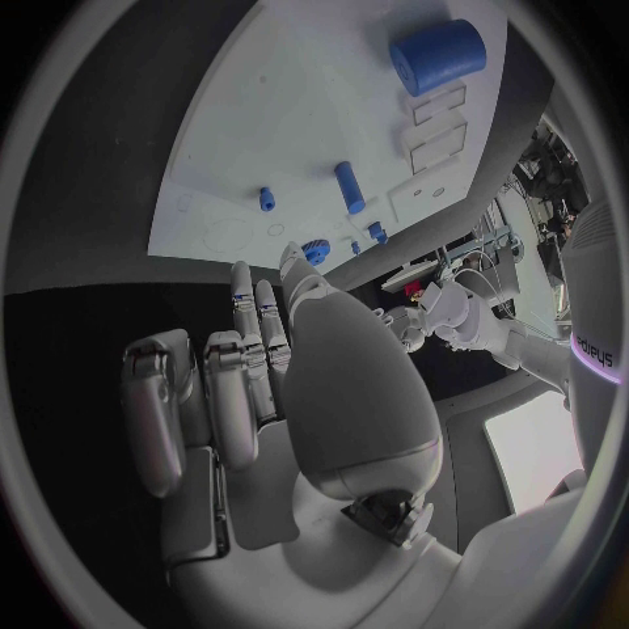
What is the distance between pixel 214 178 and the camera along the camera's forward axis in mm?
105

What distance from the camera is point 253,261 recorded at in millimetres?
263

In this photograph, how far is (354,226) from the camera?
258mm

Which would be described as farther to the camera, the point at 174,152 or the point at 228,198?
the point at 228,198

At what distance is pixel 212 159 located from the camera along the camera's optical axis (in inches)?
3.58

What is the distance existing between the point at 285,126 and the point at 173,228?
130 mm

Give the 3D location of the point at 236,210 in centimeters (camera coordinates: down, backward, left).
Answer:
(-8.1, -15.3, 7.2)

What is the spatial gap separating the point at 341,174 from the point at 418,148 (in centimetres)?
8.1

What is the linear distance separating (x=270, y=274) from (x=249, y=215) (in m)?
0.209

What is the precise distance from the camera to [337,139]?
114mm

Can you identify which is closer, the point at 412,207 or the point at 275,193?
the point at 275,193

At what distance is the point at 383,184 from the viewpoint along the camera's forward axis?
0.187 meters

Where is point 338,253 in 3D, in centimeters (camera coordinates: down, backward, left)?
(-9.9, -35.1, -5.9)

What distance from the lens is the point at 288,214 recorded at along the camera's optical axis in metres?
0.186

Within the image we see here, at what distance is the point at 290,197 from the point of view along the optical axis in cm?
16.0

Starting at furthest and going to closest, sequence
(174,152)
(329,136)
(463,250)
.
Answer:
(463,250) → (329,136) → (174,152)

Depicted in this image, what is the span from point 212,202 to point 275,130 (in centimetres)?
7.8

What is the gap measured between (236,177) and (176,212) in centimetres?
6.6

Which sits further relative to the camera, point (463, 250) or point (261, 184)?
point (463, 250)

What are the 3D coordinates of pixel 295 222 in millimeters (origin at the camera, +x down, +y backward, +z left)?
(-90, -206, 17)

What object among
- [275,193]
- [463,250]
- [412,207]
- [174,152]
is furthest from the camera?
[463,250]

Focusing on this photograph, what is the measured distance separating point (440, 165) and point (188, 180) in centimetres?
27.7

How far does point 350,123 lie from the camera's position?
0.346 ft
